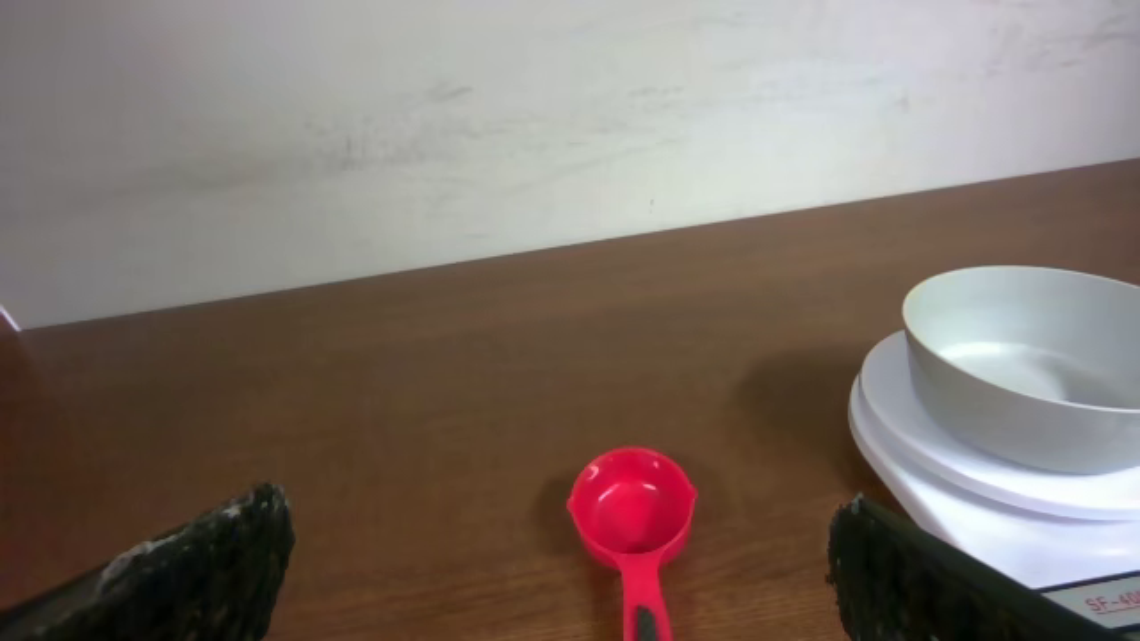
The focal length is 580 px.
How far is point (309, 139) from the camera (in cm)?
55.7
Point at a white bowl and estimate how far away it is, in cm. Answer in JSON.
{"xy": [1023, 332], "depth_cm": 31.2}
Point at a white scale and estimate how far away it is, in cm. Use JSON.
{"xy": [1046, 524], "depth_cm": 24.3}
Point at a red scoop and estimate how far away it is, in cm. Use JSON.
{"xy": [631, 504], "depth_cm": 30.2}
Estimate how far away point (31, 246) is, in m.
0.586
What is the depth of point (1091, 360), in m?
0.292
